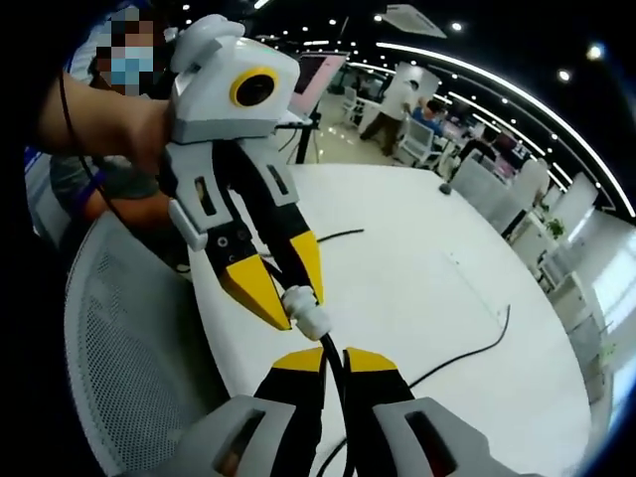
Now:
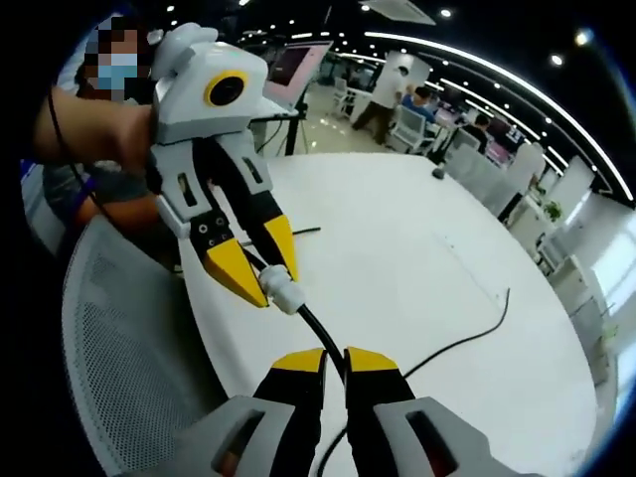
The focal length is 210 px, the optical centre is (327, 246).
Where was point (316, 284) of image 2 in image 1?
[326, 295]
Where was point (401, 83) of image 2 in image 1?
[411, 96]
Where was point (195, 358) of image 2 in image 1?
[201, 362]
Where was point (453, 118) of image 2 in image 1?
[460, 132]
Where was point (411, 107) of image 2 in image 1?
[420, 120]
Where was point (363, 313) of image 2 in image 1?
[370, 325]
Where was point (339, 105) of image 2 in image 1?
[348, 115]
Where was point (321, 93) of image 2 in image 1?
[330, 102]
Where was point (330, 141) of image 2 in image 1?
[337, 150]
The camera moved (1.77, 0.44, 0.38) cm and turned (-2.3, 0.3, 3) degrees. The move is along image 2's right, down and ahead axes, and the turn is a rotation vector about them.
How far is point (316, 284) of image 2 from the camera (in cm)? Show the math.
Match in image 1: (326, 295)
Lens distortion: small
Corrected for the turn = (326, 295) rotated by (2.3, -0.3, -3) degrees = (327, 286)
Disparity in x = 327 − 316 = 11 px
Pixels from centre = 327 − 327 = 0 px
Depth = (focal length × move right − pixels from centre × move ahead) / disparity = (210 × 1.77 − 0 × 0.38) / 11 = (371.7 − 0) / 11 = 371.7 / 11 = 33.8 cm
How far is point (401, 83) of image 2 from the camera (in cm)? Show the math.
Match in image 1: (411, 96)
Lens distortion: too large to triangulate
Depth by eye ≈ 238.8 cm
